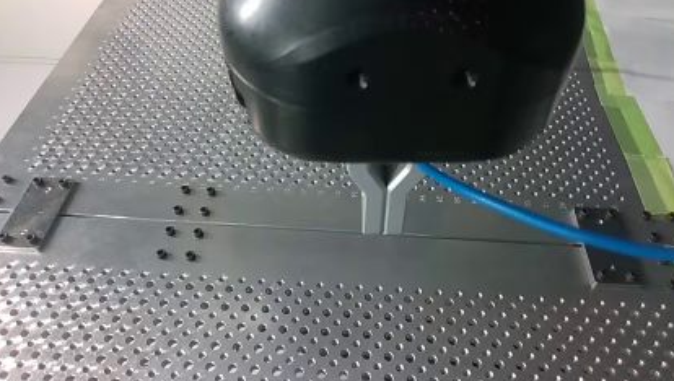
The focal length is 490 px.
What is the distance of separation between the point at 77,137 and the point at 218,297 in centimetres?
31.3

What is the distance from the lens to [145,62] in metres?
0.746

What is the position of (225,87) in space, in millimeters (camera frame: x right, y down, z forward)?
(-158, -146, 710)

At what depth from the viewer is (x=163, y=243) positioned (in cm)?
53.2

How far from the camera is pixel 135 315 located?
0.476 metres

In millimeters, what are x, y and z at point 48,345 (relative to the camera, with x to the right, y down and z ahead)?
(-266, 144, 457)

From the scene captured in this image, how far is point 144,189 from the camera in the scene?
58.3 centimetres

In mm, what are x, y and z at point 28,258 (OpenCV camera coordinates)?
(-321, 71, 520)

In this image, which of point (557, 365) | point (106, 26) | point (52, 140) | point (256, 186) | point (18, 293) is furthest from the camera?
point (106, 26)

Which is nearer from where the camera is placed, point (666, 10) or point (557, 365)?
point (557, 365)

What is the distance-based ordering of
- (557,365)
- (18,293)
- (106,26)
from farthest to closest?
(106,26) > (18,293) > (557,365)

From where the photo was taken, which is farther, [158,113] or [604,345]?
[158,113]

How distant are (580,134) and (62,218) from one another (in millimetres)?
636

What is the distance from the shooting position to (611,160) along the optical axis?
2.014 feet

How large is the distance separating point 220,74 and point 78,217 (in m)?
0.290

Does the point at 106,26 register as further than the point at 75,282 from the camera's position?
Yes

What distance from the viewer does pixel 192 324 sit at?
47.0 cm

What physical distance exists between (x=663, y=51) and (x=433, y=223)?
0.539 metres

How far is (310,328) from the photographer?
467 millimetres

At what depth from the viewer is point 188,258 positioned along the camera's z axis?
0.518 m

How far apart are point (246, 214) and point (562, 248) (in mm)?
347

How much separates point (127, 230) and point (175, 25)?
0.413 meters

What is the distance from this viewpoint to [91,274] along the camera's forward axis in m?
0.506
